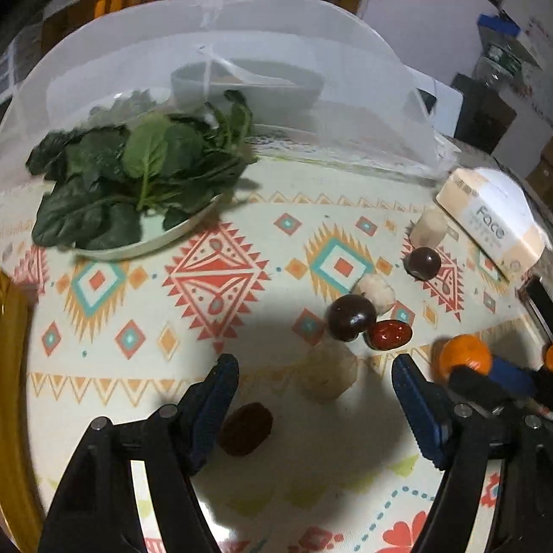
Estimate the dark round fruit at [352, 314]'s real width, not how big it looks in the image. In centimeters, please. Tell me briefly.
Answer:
Around 2.9 centimeters across.
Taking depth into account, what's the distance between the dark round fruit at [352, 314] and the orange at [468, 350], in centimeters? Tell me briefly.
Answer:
Somewhere around 7.8 centimeters.
